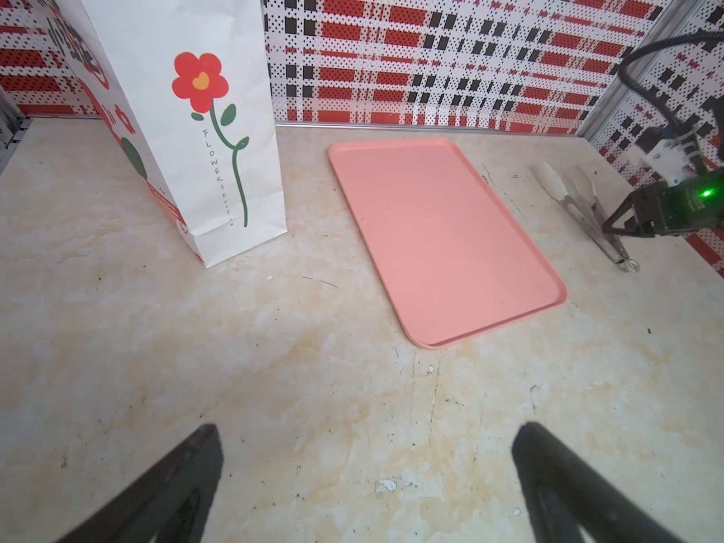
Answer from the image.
At what distance from the camera does pixel (296, 355) appear? Measure in cm. Answer: About 33.4 cm.
Quick one: how much further out is pixel (361, 206) than pixel (259, 27)? Measure in cm. Answer: About 24.0 cm.
Which is nearer to the camera, would you say: pixel (559, 206) or pixel (656, 371)? Answer: Pixel (656, 371).
What's the camera's distance to pixel (233, 505)? Measure in cm. Answer: About 25.7 cm.
Estimate the camera's range to pixel (106, 58). Measure in cm. Answer: About 19.7 cm.
how far away is pixel (233, 505) from pixel (559, 206)
Measure in cm. Answer: About 65.0 cm.
how far between pixel (106, 58) and pixel (361, 206)
Measure in cm. Answer: About 32.4 cm.
